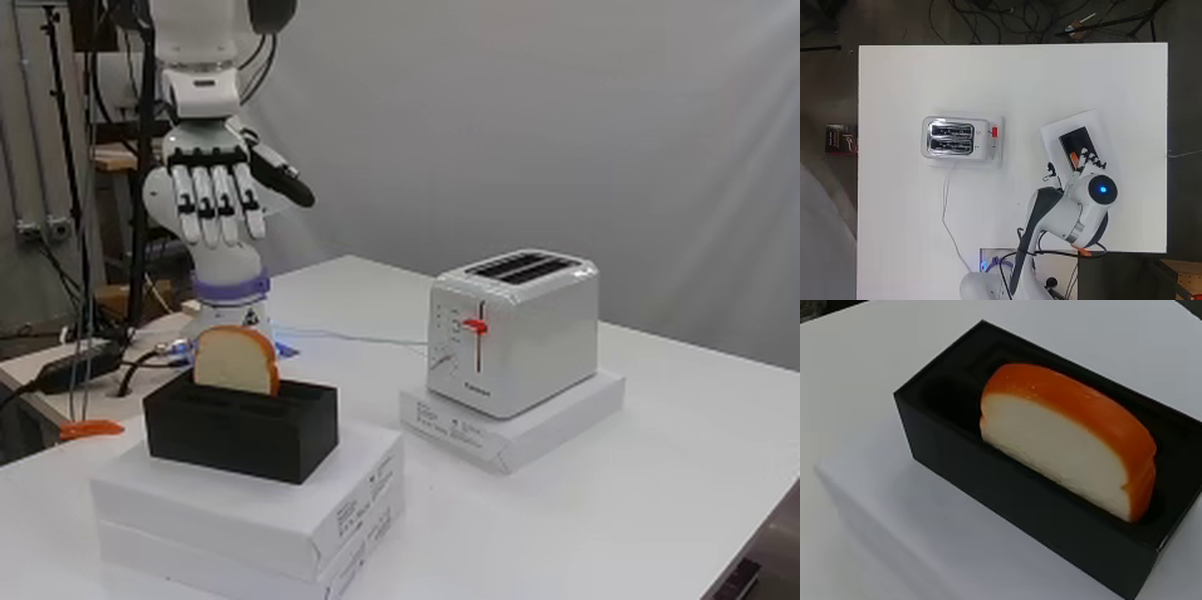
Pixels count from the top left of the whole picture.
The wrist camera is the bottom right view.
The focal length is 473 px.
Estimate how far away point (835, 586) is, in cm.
42.6
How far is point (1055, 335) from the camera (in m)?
0.602
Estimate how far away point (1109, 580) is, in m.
0.299
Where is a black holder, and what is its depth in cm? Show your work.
Location: (1033, 510)
Opposite edges: (930, 363), (1180, 519)
Size in pixels = sqrt((1180 - 930)^2 + (519 - 363)^2) = 295 px
Real size ≈ 19.1 cm
Distance = focal length * real size / size in pixels = 473 * 19.1 / 295 = 30.6 cm
